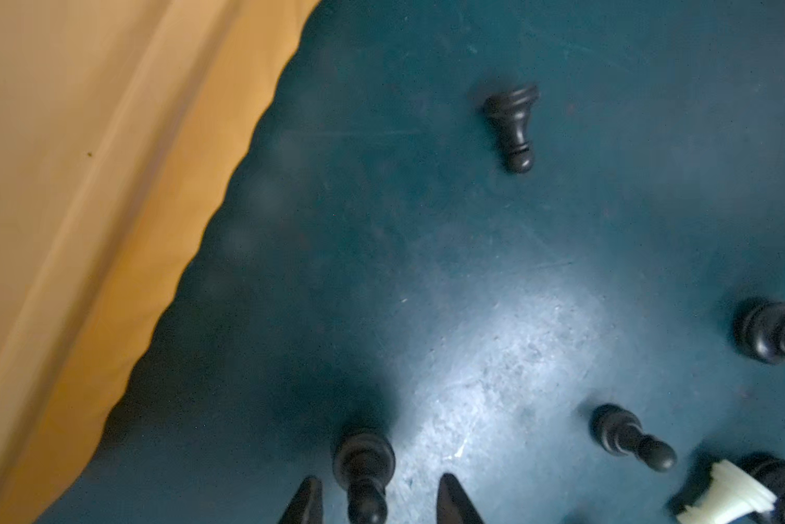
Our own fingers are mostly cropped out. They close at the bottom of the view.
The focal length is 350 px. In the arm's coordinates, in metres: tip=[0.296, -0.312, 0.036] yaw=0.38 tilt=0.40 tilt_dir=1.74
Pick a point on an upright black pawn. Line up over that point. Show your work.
Upright black pawn: pixel (362, 477)
Spot straight below the gripper: (379, 502)
Error right in the picture ≈ -0.005 m
Error up in the picture ≈ 0.002 m
Picture right, in the arm's axes = (cos(yaw), sin(yaw)) = (cos(0.38), sin(0.38)) = (0.929, 0.371)
Picture up, in the arm's axes = (-sin(yaw), cos(yaw)) = (-0.371, 0.929)
Move = error right × picture right + error up × picture up = -0.005 × (0.929, 0.371) + 0.002 × (-0.371, 0.929) = (-0.005, 0.000) m
New position = tip + move = (0.296, -0.312) + (-0.005, 0.000) = (0.291, -0.312) m
Distance to move = √((-0.005)² + 0.000²) = 0.005 m
Lined up to begin with (within 0.02 m)? 0.005 < 0.02, so yes
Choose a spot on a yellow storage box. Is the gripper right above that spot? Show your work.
Yellow storage box: pixel (18, 216)
Spot straight below the gripper: (379, 502)
Error right in the picture ≈ -0.104 m
Error up in the picture ≈ 0.075 m
Picture right, in the arm's axes = (cos(yaw), sin(yaw)) = (cos(0.38), sin(0.38)) = (0.929, 0.371)
Picture up, in the arm's axes = (-sin(yaw), cos(yaw)) = (-0.371, 0.929)
Move = error right × picture right + error up × picture up = -0.104 × (0.929, 0.371) + 0.075 × (-0.371, 0.929) = (-0.124, 0.031) m
New position = tip + move = (0.296, -0.312) + (-0.124, 0.031) = (0.172, -0.281) m
Distance to move = √((-0.124)² + 0.031²) = 0.128 m
Lined up (within 0.02 m)? 0.128 ≥ 0.02, so no
